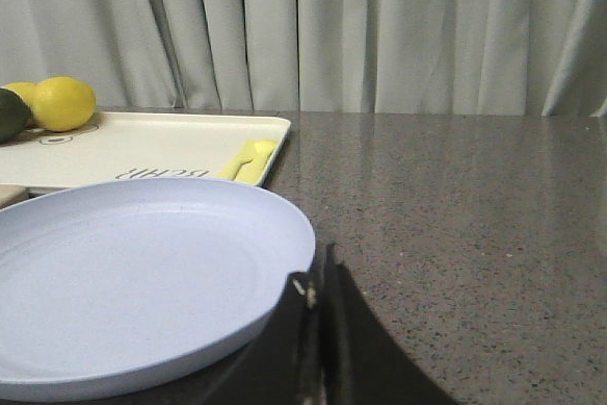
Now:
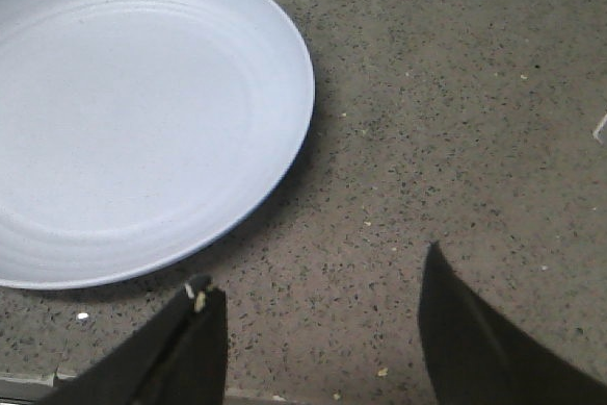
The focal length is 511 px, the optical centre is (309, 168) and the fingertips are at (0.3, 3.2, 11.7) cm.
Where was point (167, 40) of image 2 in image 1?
[186, 233]
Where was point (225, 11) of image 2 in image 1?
[240, 212]
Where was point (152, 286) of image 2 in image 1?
out of view
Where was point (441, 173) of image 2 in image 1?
[445, 322]
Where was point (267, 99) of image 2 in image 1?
[273, 267]
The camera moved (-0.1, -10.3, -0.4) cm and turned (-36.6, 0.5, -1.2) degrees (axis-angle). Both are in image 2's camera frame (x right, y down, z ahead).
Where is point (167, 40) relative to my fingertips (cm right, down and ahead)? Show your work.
Same point in image 1: (186, 233)
Lens distortion: small
Without the rotation = (186, 233) rotated by (36.6, -0.5, 1.2) degrees = (166, -123)
Shift in y = -123 - 40 = -163 px
Pixels from centre = -123 - 168 = -291 px
Depth = (focal length * move down - pixels from centre * move ahead) / shift = (511 * (-10.3) - (-291) * (-0.4)) / (-163) = (-5263.3 - 116.4) / (-163) = -5379.7 / (-163) = 33.0 cm
Right of the camera = (x - centre x) * depth / focal length = (167 - 309) * 33.0 / 511 = -9.2 cm
Down from the camera = (y - centre y) * depth / focal length = (40 - 168) * 33.0 / 511 = -8.3 cm
Offset = (right, down, depth) - fingertips = (-9.2, -8.3, 33.0) - (0.3, 3.2, 11.7) = (-9.5, -11.5, 21.3) cm
Would closing now pinch that exact spot? no
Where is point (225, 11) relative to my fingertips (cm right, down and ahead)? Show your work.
Same point in image 1: (240, 212)
Lens distortion: small
Without the rotation = (240, 212) rotated by (36.6, -0.5, 1.2) degrees = (226, -149)
Shift in y = -149 - 11 = -160 px
Pixels from centre = -149 - 168 = -317 px
Depth = (focal length * move down - pixels from centre * move ahead) / shift = (511 * (-10.3) - (-317) * (-0.4)) / (-160) = (-5263.3 - 126.8) / (-160) = -5390.1 / (-160) = 33.7 cm
Right of the camera ~ -5.5 cm
Down from the camera ~ -10.2 cm
Offset = (right, down, depth) - fingertips = (-5.5, -10.2, 33.7) - (0.3, 3.2, 11.7) = (-5.8, -13.4, 22.0) cm
Would closing now pinch that exact spot? no
